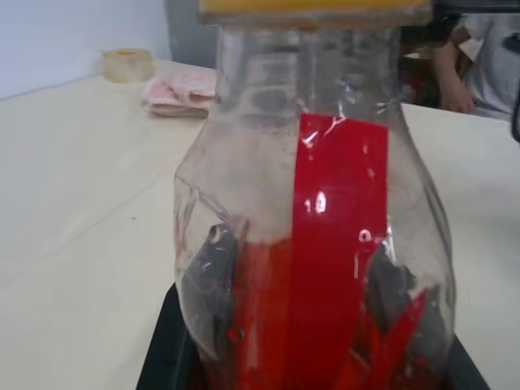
Which way across the photo must the tape roll located at (125, 65) be dragged so that it reaches the bottle located at (314, 282)? Answer right or left.
Answer:
right
To get the bottle located at (314, 282) to the tape roll located at (125, 65), which way does it have to go in the frame: down or up?
Answer:
up
Is the width of the tape roll located at (125, 65) shorter than 150 mm? Answer yes or no.
Answer:
yes
does moving the tape roll located at (125, 65) to the bottle located at (314, 282) mean bringing it closer to the camera or farther from the camera?
Answer:
closer
